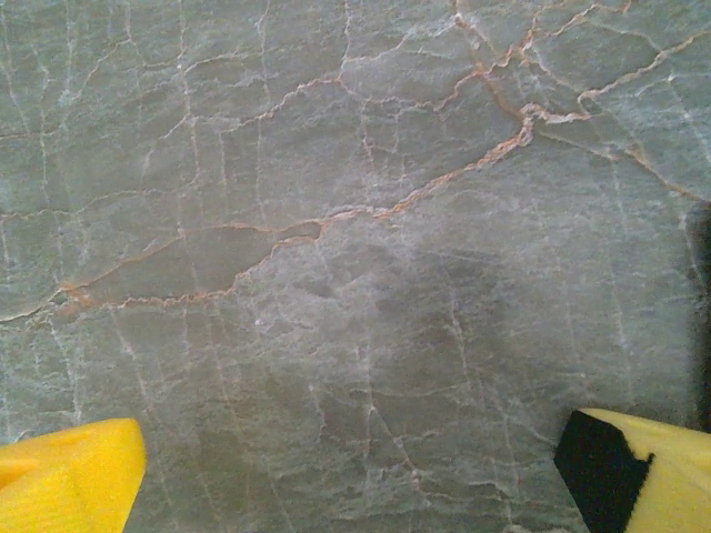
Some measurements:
Q: How far is the spot at x=124, y=386 from where the picture was taken? In cm, please. Tell me briefly.
A: 11.3 cm.
Q: Estimate the camera's range to the spot at x=608, y=352. In cm, please. Tell me briefly.
A: Approximately 9.2 cm.
Q: I want to know how far the spot at x=43, y=173 is from the camera. In cm, please. Tell me briefly.
A: Its depth is about 12.2 cm.
